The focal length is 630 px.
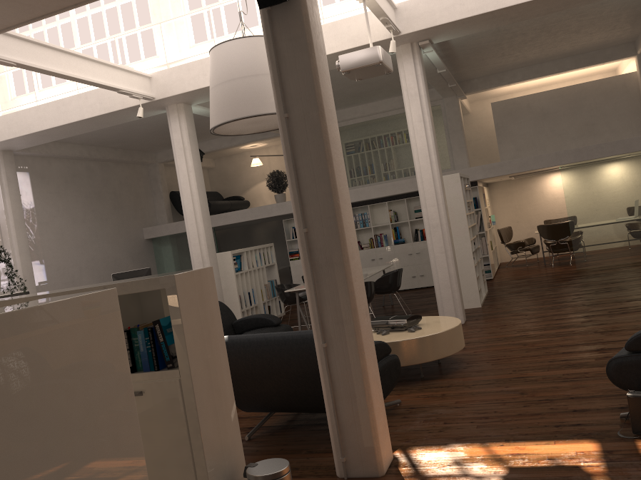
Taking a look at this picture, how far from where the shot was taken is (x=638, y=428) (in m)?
5.16

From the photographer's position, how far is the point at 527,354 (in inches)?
328

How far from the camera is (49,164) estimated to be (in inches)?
631

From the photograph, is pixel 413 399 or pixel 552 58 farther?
pixel 552 58

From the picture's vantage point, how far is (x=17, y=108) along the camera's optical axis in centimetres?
1431

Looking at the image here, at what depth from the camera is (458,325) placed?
8.08 metres

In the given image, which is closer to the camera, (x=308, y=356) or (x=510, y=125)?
(x=308, y=356)

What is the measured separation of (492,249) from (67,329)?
15842 mm

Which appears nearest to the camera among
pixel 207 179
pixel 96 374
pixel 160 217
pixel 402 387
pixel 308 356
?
pixel 96 374

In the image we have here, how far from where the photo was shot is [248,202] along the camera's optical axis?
2303 cm

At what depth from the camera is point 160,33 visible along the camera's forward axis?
13020mm

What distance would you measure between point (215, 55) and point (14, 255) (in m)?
8.39

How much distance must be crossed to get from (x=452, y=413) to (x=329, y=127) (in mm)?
3217

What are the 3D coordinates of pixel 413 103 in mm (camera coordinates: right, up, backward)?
(1625, 2394, -11073)

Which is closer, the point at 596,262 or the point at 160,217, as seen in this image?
the point at 596,262

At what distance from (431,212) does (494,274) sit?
6882mm

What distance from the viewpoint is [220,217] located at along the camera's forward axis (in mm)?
18552

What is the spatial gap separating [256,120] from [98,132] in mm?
8521

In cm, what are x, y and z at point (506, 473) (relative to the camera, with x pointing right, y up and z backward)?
(140, -177, -482)

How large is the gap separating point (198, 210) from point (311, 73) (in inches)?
313

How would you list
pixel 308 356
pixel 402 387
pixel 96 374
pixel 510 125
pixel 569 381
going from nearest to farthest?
pixel 96 374
pixel 308 356
pixel 569 381
pixel 402 387
pixel 510 125

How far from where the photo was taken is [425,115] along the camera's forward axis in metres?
11.1

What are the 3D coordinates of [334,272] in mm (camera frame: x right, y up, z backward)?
(112, -260, -5125)
